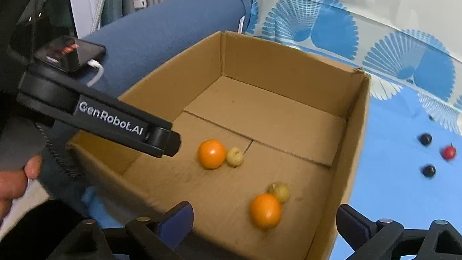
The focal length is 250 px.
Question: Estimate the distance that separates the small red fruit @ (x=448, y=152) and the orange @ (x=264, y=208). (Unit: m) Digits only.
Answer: 0.401

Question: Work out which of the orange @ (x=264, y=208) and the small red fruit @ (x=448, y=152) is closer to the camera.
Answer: orange

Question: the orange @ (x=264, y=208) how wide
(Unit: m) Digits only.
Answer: 0.036

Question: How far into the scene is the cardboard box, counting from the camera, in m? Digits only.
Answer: 0.443

